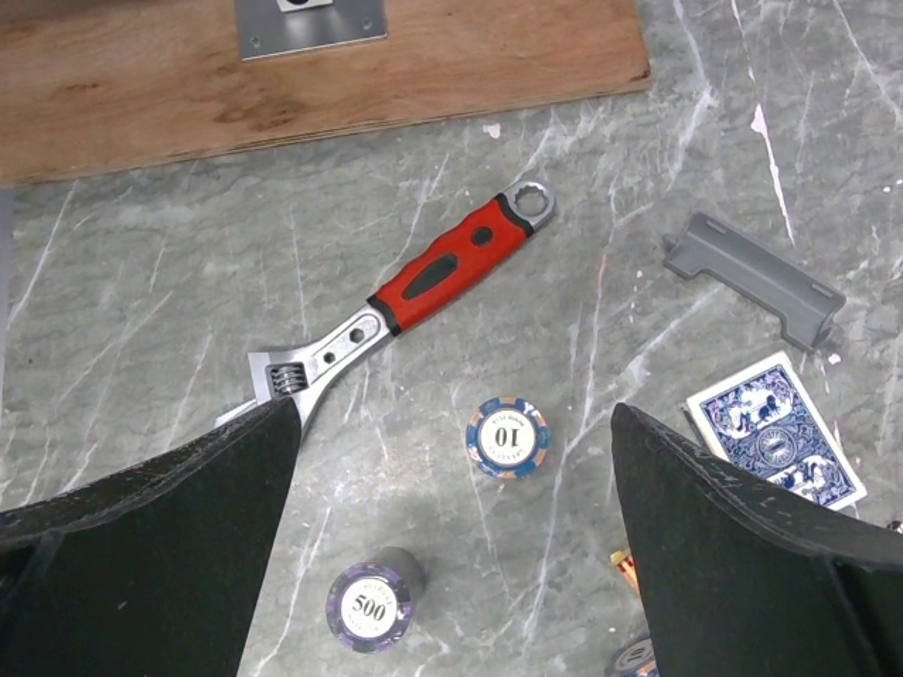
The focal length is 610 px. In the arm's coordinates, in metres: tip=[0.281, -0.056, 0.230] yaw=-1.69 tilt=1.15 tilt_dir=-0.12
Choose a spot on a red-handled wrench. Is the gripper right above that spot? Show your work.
Red-handled wrench: pixel (296, 371)
Spot straight below the gripper: (467, 471)
Offset right in the picture ~ -0.103 m
Offset up in the picture ~ 0.056 m
Picture right, in the arm's axes = (cos(yaw), sin(yaw)) = (cos(-1.69), sin(-1.69)) = (-0.119, -0.993)
Picture up, in the arm's axes = (-sin(yaw), cos(yaw)) = (0.993, -0.119)
Move = offset right * picture right + offset up * picture up = -0.103 * (-0.119, -0.993) + 0.056 * (0.993, -0.119) = (0.068, 0.096) m
Target = tip + move = (0.281, -0.056) + (0.068, 0.096) = (0.349, 0.040) m
Distance to move = sqrt(0.068**2 + 0.096**2) = 0.118 m
Lined up (within 0.02 m)? 0.118 >= 0.02, so no
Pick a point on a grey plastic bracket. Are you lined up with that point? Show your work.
Grey plastic bracket: pixel (714, 248)
Spot straight below the gripper: (467, 471)
Offset right in the picture ~ 0.151 m
Offset up in the picture ~ 0.137 m
Picture right, in the arm's axes = (cos(yaw), sin(yaw)) = (cos(-1.69), sin(-1.69)) = (-0.119, -0.993)
Picture up, in the arm's axes = (-sin(yaw), cos(yaw)) = (0.993, -0.119)
Move = offset right * picture right + offset up * picture up = 0.151 * (-0.119, -0.993) + 0.137 * (0.993, -0.119) = (0.118, -0.166) m
Target = tip + move = (0.281, -0.056) + (0.118, -0.166) = (0.399, -0.222) m
Distance to move = sqrt(0.118**2 + (-0.166)**2) = 0.204 m
Lined up (within 0.02 m)? 0.204 >= 0.02, so no
